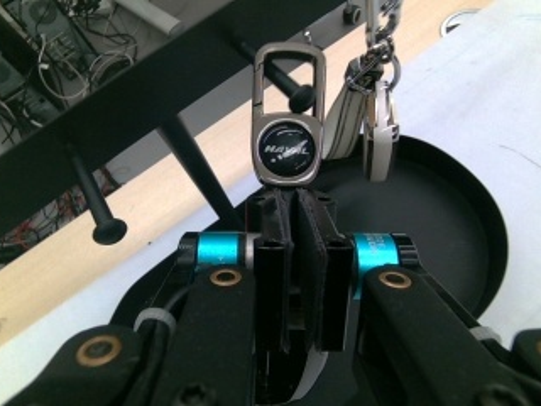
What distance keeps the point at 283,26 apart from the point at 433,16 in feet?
1.090

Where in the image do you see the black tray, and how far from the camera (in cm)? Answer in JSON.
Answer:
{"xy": [477, 229], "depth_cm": 26.1}

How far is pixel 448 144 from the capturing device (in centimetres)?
29.8

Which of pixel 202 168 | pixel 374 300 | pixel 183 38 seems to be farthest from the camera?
pixel 202 168

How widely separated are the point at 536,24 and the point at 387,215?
0.230 metres

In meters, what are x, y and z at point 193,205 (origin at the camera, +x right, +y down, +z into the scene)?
(-0.071, 0.002, 0.333)

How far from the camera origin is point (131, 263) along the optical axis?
0.302 m

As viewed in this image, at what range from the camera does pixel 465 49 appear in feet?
1.102

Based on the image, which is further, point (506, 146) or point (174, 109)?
point (506, 146)

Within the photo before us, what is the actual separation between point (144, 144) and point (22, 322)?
96.8 centimetres

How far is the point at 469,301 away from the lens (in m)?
0.243

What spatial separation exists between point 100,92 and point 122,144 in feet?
0.068

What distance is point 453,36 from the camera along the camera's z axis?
345mm

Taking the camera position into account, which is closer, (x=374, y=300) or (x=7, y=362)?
(x=374, y=300)

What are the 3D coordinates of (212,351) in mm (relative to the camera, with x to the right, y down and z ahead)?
(-9, 22, 54)

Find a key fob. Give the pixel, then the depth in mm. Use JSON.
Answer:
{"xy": [283, 146], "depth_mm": 124}

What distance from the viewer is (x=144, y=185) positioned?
354 millimetres

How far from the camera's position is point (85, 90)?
4.458 feet

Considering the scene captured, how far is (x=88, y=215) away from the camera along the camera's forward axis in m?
0.350
